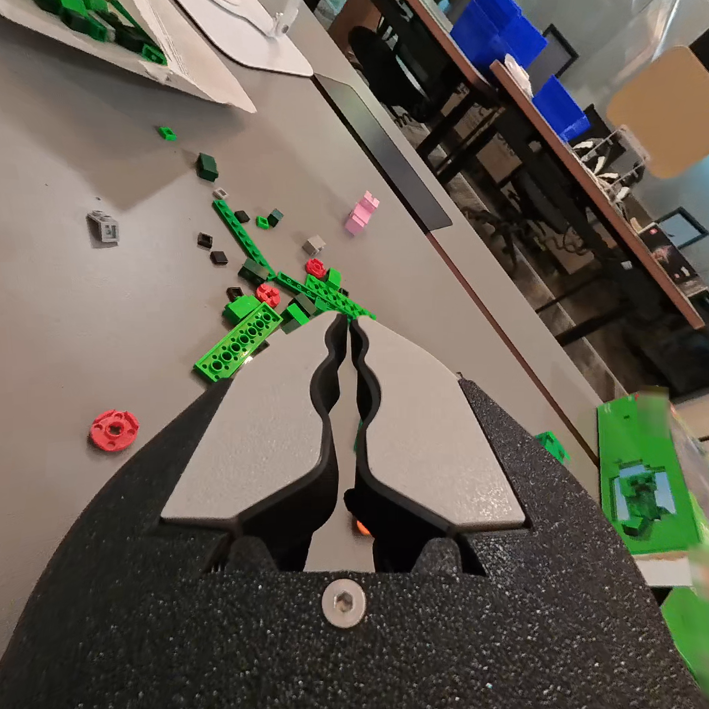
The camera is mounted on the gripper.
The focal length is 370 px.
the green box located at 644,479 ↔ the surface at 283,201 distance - 43.7 cm
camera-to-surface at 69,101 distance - 20.7 cm
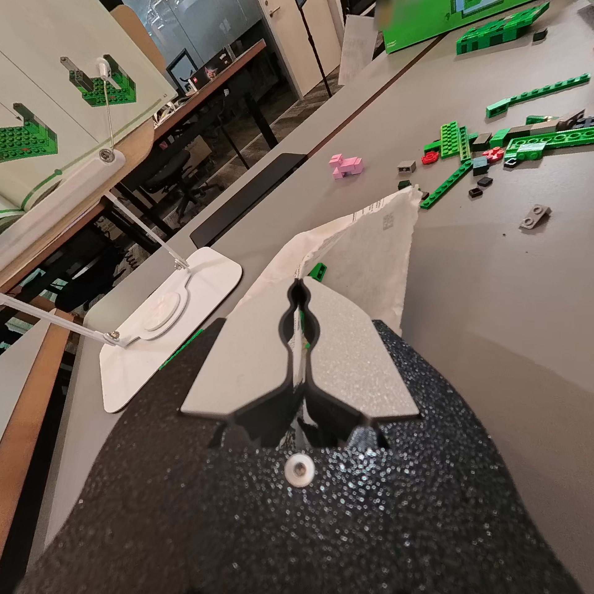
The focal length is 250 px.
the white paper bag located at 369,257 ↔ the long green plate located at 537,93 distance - 28.0 cm
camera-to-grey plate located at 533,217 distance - 17.1 cm
